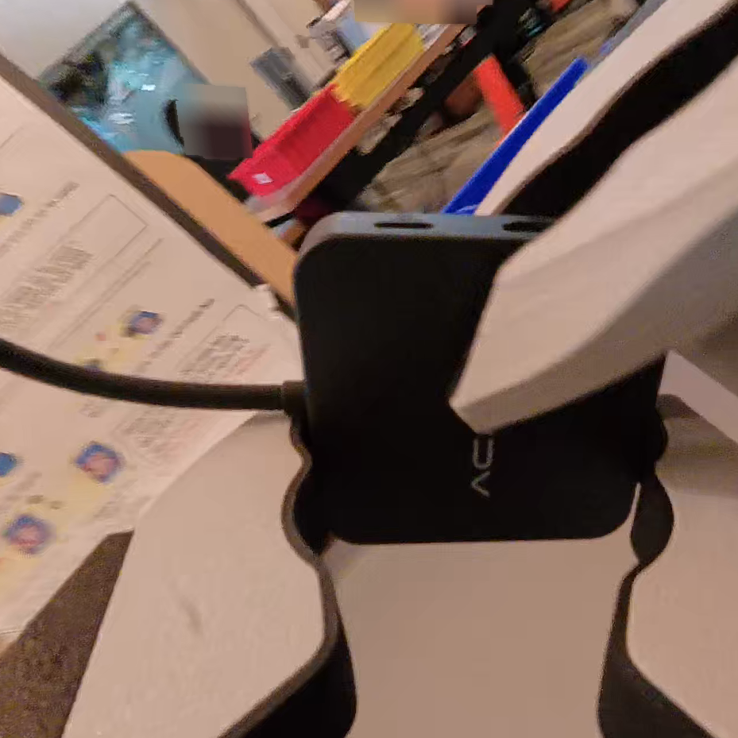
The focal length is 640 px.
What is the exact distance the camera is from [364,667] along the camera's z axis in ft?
1.247

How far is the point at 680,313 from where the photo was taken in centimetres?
7.1

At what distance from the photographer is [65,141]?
1.746 ft

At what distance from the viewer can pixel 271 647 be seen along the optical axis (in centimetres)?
7.2

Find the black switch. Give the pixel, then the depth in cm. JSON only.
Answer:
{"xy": [394, 347], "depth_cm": 10.6}

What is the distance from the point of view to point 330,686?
0.070 m

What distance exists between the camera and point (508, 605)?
330mm

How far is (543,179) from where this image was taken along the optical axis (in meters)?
0.113
